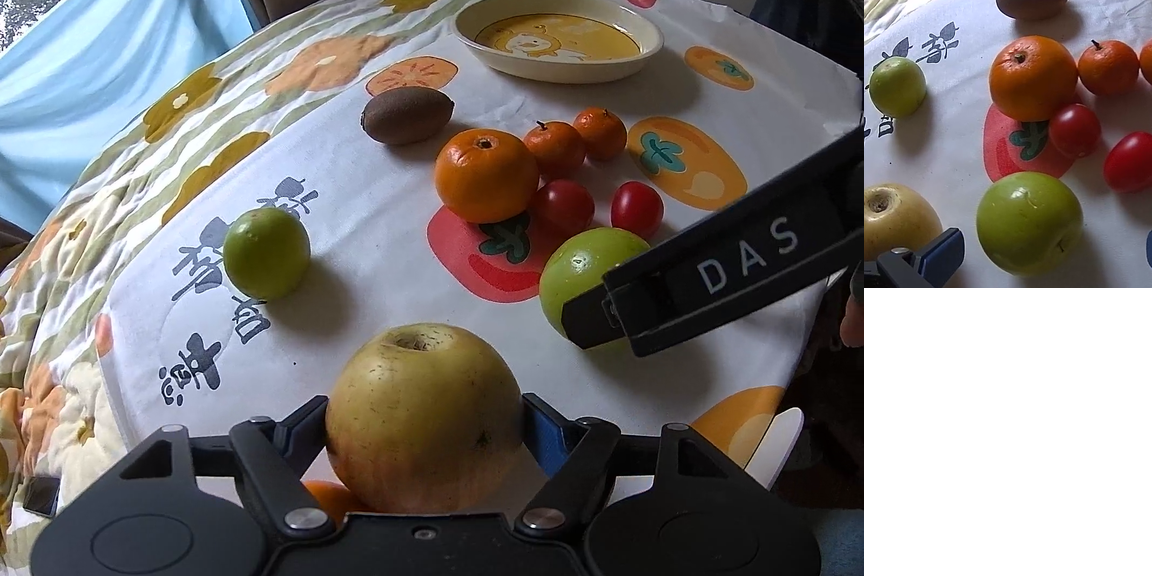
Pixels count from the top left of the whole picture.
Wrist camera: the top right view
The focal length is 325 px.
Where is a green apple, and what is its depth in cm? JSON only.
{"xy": [1029, 222], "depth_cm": 14.4}
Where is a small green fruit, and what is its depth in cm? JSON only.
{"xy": [897, 87], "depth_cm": 24.3}
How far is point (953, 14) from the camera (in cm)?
30.8
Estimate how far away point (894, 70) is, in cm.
24.0
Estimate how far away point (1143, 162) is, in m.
0.162
